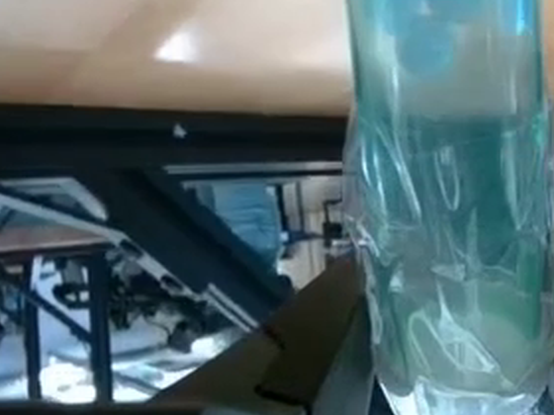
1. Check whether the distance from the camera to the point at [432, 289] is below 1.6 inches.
no
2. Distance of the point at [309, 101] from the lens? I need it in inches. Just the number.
9.2
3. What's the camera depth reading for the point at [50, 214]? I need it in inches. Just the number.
8.8
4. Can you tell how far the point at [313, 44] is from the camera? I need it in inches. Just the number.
6.6
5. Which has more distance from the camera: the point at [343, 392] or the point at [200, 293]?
point at [200, 293]
